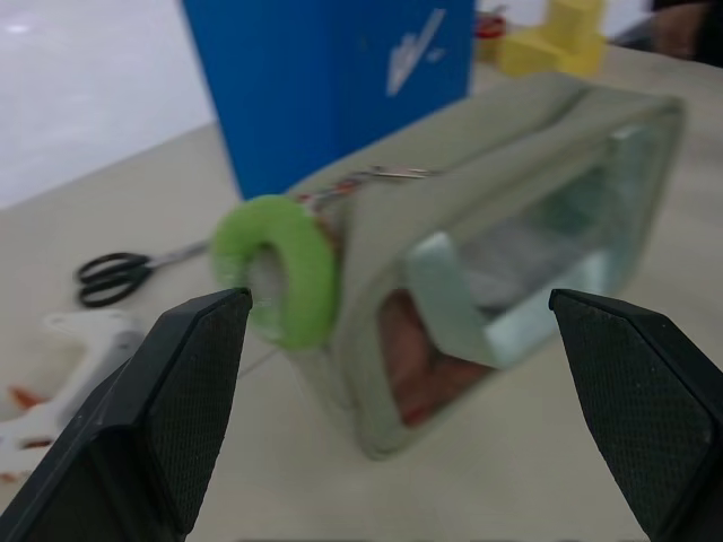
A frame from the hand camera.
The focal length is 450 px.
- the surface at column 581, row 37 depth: 537 millimetres
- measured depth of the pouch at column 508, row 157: 202 millimetres
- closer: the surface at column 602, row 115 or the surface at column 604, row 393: The surface at column 604, row 393
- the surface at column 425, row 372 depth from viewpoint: 228 millimetres
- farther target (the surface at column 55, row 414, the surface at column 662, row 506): The surface at column 55, row 414
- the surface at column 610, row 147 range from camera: 225 millimetres
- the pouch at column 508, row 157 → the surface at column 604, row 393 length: 143 millimetres
